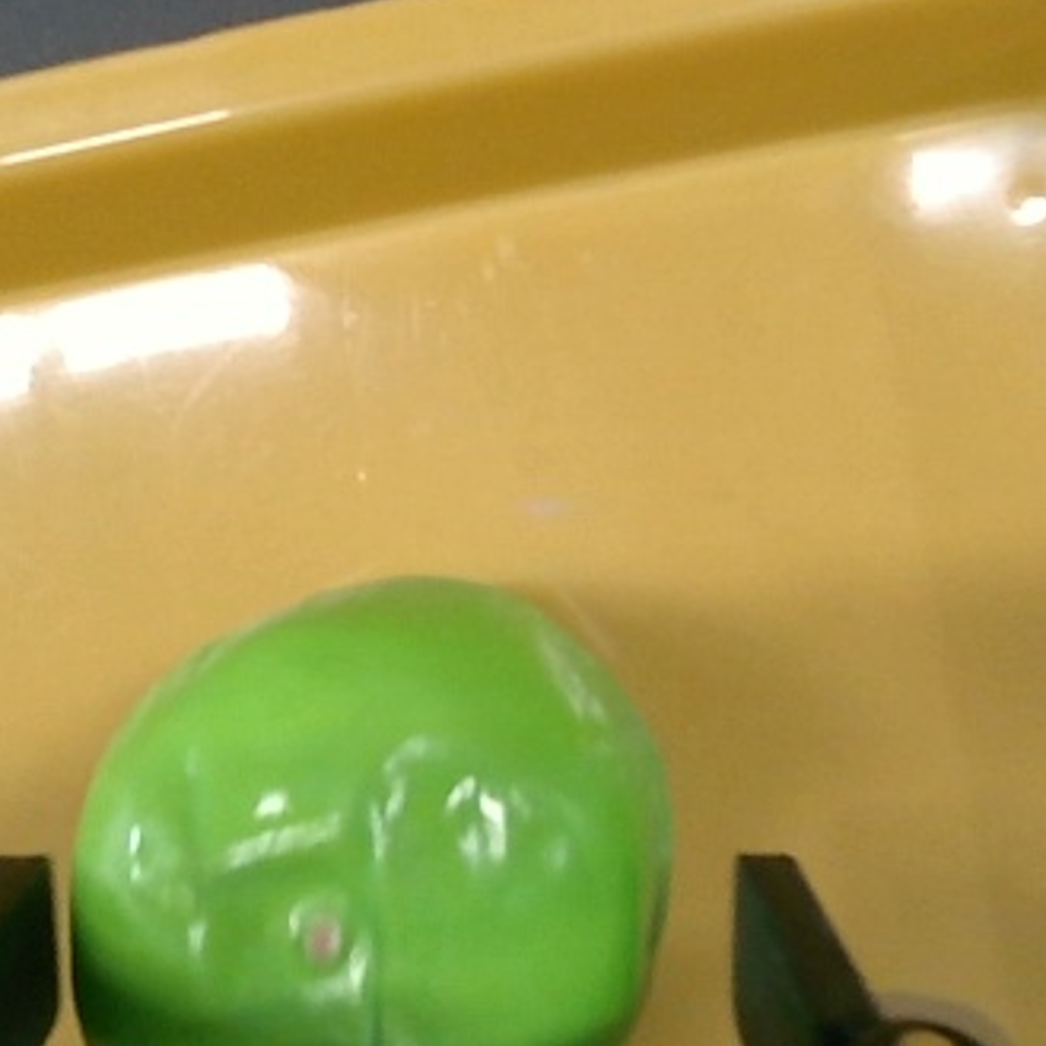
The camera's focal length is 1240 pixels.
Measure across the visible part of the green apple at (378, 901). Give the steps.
Real span ≈ 6.4 cm
Edges: (71, 901), (666, 901)
Apparent span = 666 - 71 = 595 px
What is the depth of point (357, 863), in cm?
12.1
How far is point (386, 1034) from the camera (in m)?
0.120
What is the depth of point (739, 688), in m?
0.191
